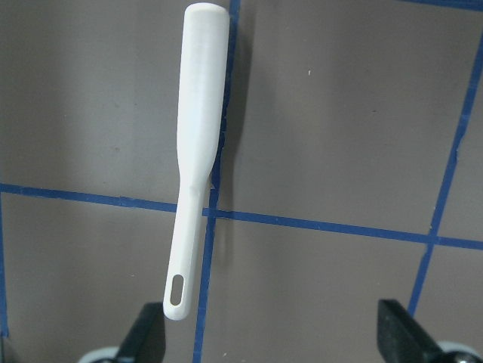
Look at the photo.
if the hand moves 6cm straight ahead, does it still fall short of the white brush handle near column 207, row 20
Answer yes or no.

yes

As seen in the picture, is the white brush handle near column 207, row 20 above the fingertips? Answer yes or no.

yes

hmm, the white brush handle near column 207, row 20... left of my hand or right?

left

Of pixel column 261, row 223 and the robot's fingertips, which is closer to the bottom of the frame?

the robot's fingertips

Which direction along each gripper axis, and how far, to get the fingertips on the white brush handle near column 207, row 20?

left 4.2cm, then up 17.7cm, then forward 14.1cm

